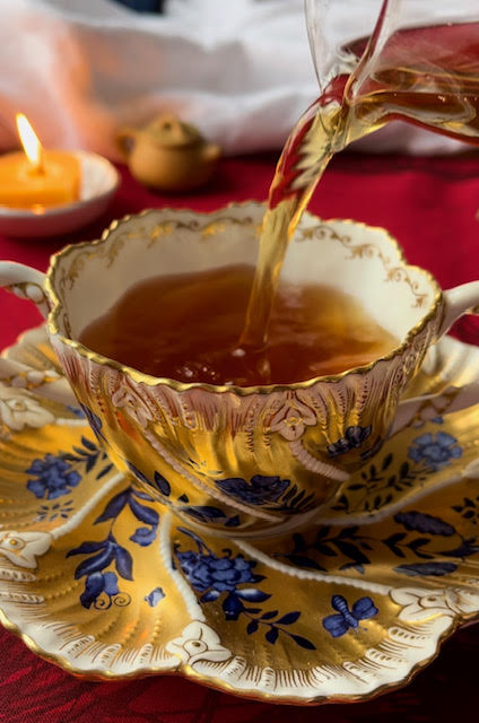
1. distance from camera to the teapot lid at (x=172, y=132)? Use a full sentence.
The teapot lid at (x=172, y=132) is at a depth of 53.5 cm.
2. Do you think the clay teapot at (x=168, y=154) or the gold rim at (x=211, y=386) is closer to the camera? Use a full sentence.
In the depth comparison of the clay teapot at (x=168, y=154) and the gold rim at (x=211, y=386), the closer one is the gold rim.
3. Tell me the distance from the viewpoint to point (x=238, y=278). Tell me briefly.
Point (x=238, y=278) is at a depth of 39.7 cm.
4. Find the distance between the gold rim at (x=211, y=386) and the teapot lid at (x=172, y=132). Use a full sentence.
The distance separating the gold rim at (x=211, y=386) and the teapot lid at (x=172, y=132) is roughly 25.8 cm.
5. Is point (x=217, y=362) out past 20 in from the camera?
No.
